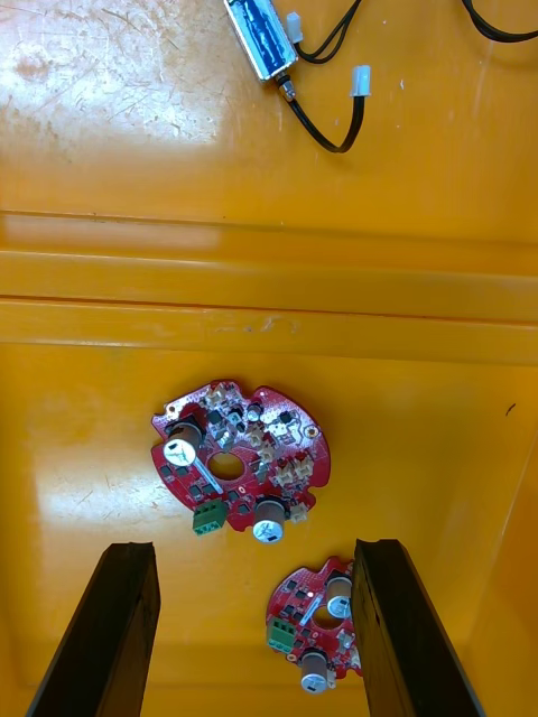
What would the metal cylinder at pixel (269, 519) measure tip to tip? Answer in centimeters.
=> 2.1 cm
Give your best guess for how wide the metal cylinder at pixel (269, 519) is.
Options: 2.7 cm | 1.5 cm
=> 1.5 cm
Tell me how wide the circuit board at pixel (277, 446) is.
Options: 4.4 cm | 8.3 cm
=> 8.3 cm
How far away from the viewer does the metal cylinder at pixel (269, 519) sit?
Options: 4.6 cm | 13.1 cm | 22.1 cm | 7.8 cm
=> 22.1 cm
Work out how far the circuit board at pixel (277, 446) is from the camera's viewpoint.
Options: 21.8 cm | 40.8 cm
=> 21.8 cm
